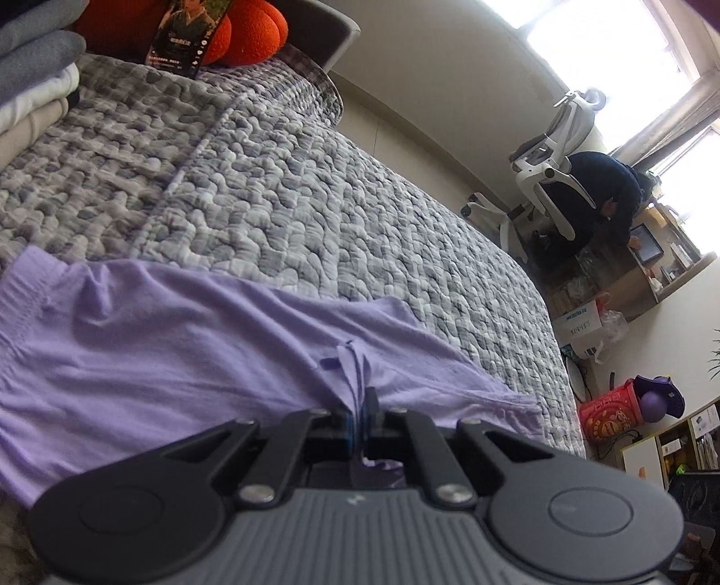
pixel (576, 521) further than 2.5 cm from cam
Yes.
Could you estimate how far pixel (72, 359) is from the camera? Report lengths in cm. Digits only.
10.5
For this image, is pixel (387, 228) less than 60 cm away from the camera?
Yes.
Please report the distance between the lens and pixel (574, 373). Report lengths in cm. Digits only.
155.6
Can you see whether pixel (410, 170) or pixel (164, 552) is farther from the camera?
pixel (410, 170)
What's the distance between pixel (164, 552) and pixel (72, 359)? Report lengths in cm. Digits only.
11.3
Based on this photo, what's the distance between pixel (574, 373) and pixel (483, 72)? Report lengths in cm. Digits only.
184.0
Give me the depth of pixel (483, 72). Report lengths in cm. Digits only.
152.3
